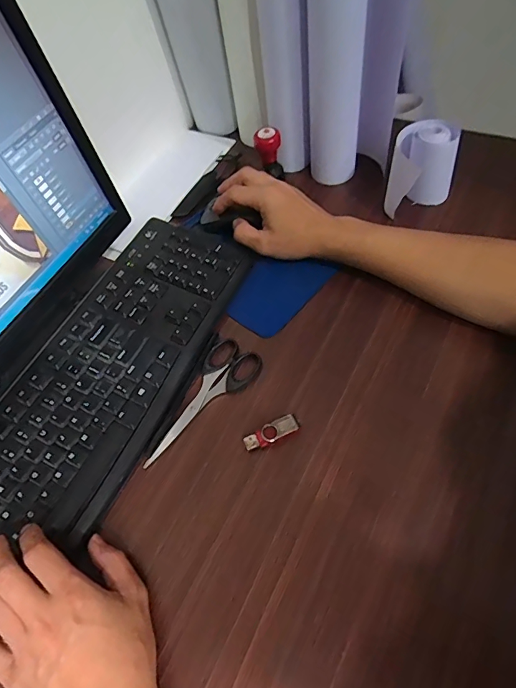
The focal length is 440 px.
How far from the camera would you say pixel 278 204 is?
1.595 ft

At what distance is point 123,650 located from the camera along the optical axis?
0.301 meters

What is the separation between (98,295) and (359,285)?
29.6 centimetres

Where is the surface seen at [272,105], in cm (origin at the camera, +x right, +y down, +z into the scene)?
(1.8, -30.9, 56.6)

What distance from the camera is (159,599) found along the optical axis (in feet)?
1.158

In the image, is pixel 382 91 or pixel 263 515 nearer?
pixel 263 515

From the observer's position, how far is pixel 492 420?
1.384 ft

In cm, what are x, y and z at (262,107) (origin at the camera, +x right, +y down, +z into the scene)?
(0.6, -31.7, 58.5)

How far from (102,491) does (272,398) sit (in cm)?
17.9

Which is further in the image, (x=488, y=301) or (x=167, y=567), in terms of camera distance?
(x=488, y=301)

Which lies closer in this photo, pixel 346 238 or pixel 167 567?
pixel 167 567

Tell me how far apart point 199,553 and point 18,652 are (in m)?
0.139

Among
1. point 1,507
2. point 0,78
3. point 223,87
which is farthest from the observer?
point 223,87

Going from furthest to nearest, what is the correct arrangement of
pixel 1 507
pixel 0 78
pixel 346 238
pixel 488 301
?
pixel 346 238 → pixel 488 301 → pixel 1 507 → pixel 0 78

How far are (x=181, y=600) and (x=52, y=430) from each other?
194 millimetres

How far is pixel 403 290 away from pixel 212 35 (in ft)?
1.356

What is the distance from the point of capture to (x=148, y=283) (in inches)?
19.68

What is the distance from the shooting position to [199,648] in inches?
13.16

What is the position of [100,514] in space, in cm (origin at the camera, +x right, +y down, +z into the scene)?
(-14.0, 15.1, 38.8)

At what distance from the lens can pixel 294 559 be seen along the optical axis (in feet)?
1.196

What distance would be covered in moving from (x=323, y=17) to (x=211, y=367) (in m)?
0.378

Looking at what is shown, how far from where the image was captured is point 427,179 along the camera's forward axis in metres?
0.532

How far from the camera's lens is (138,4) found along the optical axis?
0.550 meters
